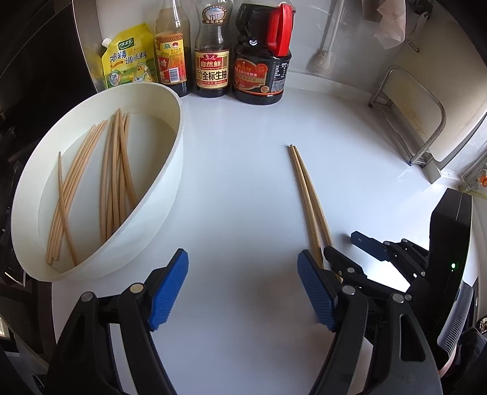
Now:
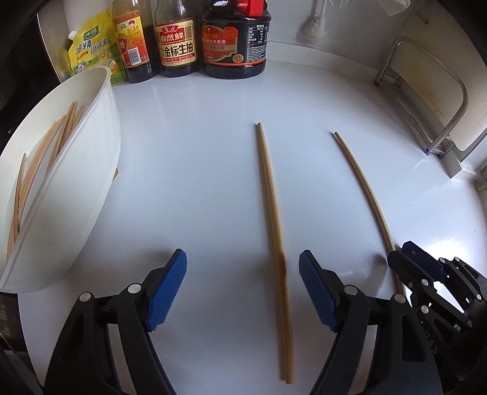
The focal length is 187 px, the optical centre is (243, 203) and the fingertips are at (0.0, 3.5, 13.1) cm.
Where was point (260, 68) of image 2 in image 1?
[279, 96]
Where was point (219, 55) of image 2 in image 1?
[250, 85]
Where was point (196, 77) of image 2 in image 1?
[226, 99]
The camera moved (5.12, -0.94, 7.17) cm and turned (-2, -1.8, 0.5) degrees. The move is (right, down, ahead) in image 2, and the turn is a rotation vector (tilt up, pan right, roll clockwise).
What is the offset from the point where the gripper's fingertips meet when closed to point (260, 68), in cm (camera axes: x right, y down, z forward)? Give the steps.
Same point in image 1: (279, 96)
Lens distortion: too large to triangulate
Depth by eye ≈ 22.7 cm
Right of the camera ≈ 2.6 cm
Down from the camera ≈ -20.4 cm
From the fingertips = (right, down, depth) − fingertips = (2.6, -20.4, 22.7) − (0.0, 3.5, 13.1) = (2.6, -23.9, 9.6) cm
Would closing now pinch that exact spot? no
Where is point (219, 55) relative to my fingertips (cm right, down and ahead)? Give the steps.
Same point in image 1: (250, 85)
Lens distortion: too large to triangulate
Depth by eye ≈ 19.4 cm
Right of the camera ≈ -3.2 cm
Down from the camera ≈ -20.3 cm
From the fingertips = (right, down, depth) − fingertips = (-3.2, -20.3, 19.4) − (0.0, 3.5, 13.1) = (-3.2, -23.8, 6.3) cm
Would closing now pinch that exact spot? no
